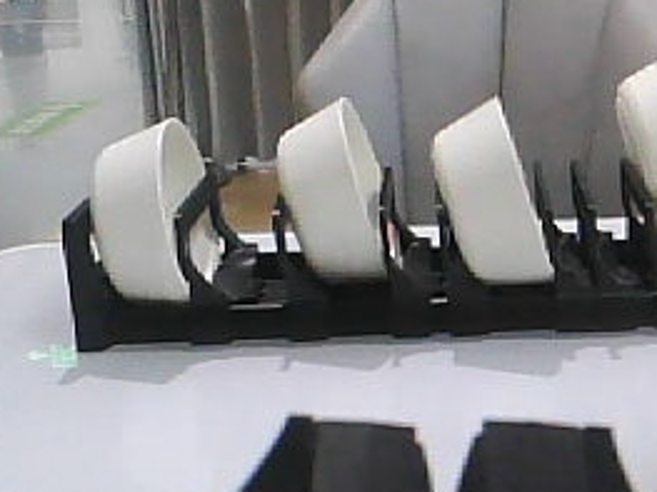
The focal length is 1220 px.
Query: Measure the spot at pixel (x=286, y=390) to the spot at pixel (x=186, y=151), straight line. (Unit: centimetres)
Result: About 19.3 cm.
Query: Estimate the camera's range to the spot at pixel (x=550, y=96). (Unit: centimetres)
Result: About 151.7 cm.
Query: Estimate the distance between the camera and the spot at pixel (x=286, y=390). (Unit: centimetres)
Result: About 66.4 cm.
